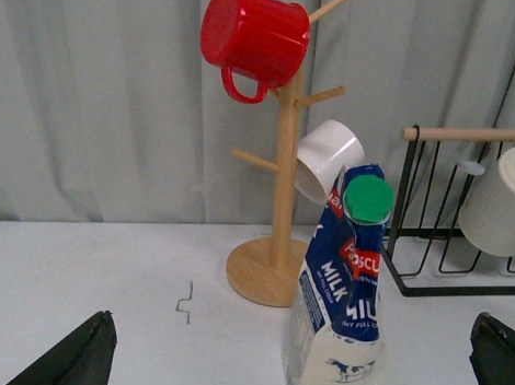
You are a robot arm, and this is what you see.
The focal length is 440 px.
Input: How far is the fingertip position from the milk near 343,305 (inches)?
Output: 8.6
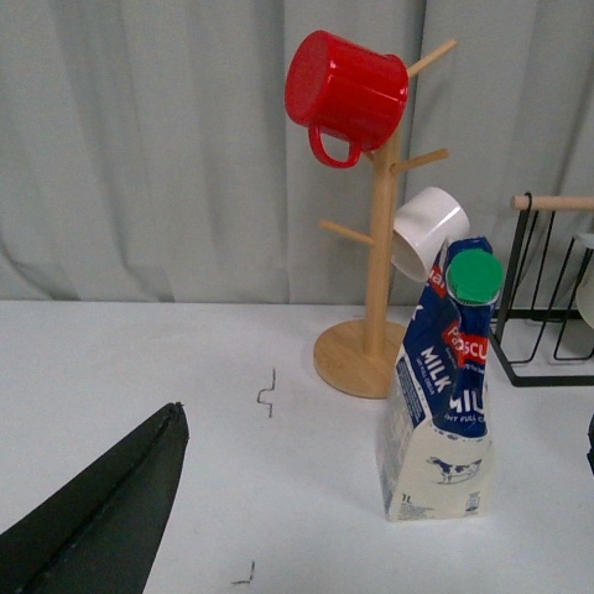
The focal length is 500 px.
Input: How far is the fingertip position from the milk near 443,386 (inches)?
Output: 8.9
